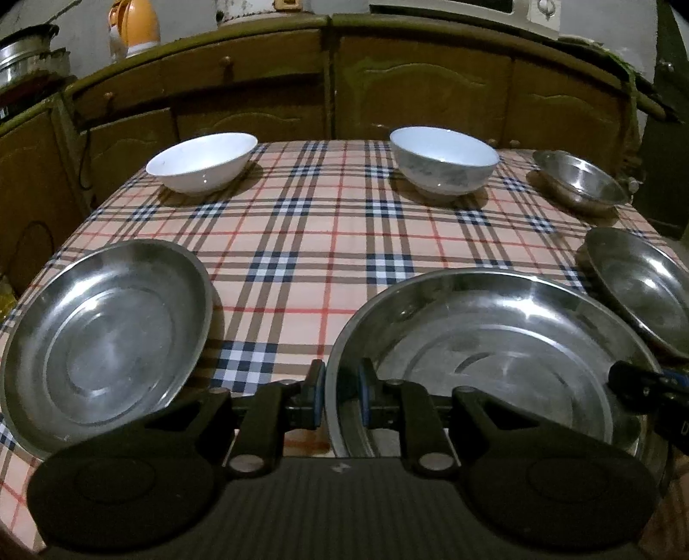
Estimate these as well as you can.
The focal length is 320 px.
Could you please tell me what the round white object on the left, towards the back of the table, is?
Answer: It is a white bowl.
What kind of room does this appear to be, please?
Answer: A kitchen
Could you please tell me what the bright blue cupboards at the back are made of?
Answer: They're brown, not blue, and look wooden.
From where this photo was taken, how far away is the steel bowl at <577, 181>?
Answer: approx. 0.380 m
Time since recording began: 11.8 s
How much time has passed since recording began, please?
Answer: 11.8 seconds
